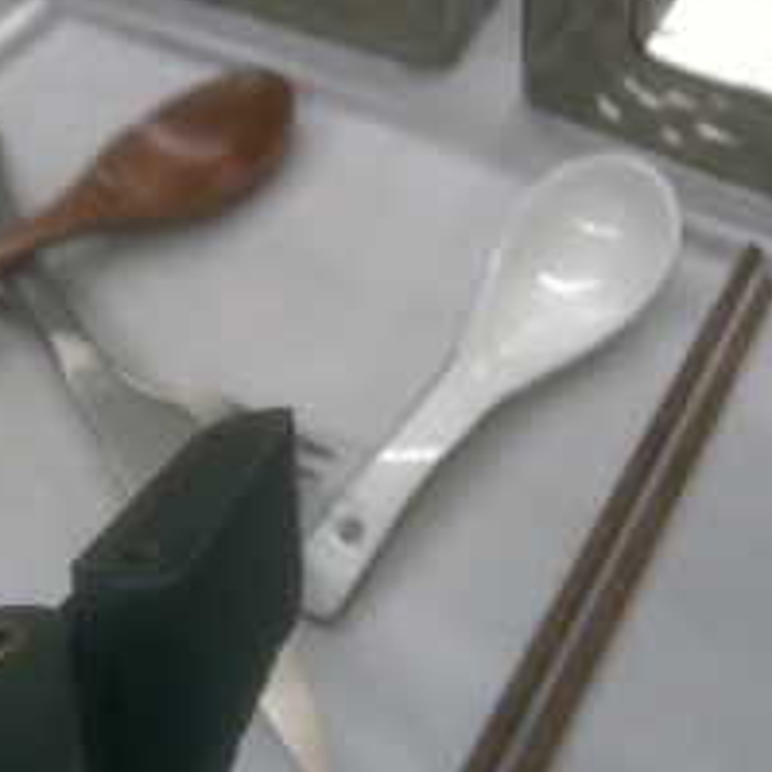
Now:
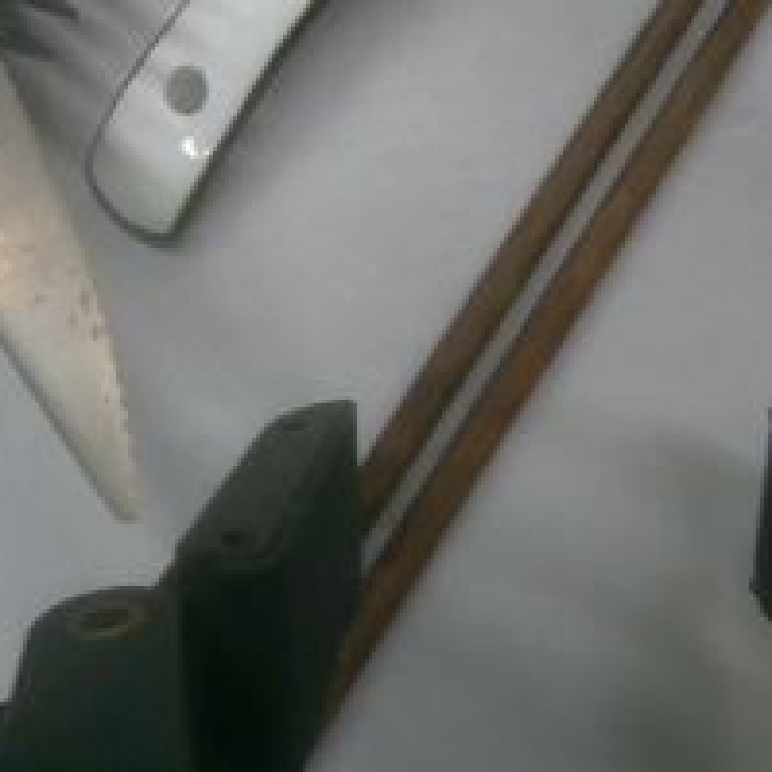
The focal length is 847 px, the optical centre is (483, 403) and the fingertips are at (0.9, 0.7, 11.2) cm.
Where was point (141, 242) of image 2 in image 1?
[314, 625]
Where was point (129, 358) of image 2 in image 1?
[317, 697]
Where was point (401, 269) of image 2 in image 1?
[483, 635]
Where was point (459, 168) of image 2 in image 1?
[515, 567]
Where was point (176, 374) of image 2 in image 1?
[336, 711]
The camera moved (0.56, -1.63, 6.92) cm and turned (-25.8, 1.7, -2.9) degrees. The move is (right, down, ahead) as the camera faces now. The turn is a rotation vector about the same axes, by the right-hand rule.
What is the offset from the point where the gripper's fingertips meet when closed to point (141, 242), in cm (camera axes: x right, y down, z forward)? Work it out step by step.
Same point in image 1: (314, 625)
Lens distortion: small
Corrected for the turn = (314, 625) rotated by (25.8, -1.7, 2.9) degrees = (288, 227)
Parallax in x = 288 - 141 = 147 px
Pixels from centre = 288 - 483 = -195 px
Depth = (focal length * move right - pixels from centre * move ahead) / parallax = (847 * 0.56 - (-195) * 6.92) / 147 = (474.32 - (-1349.4)) / 147 = 1823.72 / 147 = 12.4 cm
Right of the camera = (x - centre x) * depth / focal length = (141 - 483) * 12.4 / 847 = -5.0 cm
Down from the camera = (y - centre y) * depth / focal length = (242 - 403) * 12.4 / 847 = -2.4 cm
From the fingertips = (right, down, depth) - fingertips = (-5.0, -2.4, 12.4) - (0.9, 0.7, 11.2) = (-5.9, -3.1, 1.2) cm
Would the fingertips close on that exact spot? no
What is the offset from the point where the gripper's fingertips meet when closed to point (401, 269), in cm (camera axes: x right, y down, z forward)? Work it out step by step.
Same point in image 1: (483, 635)
Lens distortion: small
Corrected for the turn = (483, 635) rotated by (25.8, -1.7, 2.9) degrees = (456, 246)
Parallax in x = 456 - 401 = 55 px
Pixels from centre = 456 - 483 = -27 px
Depth = (focal length * move right - pixels from centre * move ahead) / parallax = (847 * 0.56 - (-27) * 6.92) / 55 = (474.32 - (-186.84)) / 55 = 661.16 / 55 = 12.0 cm
Right of the camera = (x - centre x) * depth / focal length = (401 - 483) * 12.0 / 847 = -1.2 cm
Down from the camera = (y - centre y) * depth / focal length = (269 - 403) * 12.0 / 847 = -1.9 cm
From the fingertips = (right, down, depth) - fingertips = (-1.2, -1.9, 12.0) - (0.9, 0.7, 11.2) = (-2.1, -2.6, 0.8) cm
Would the fingertips close on that exact spot? no
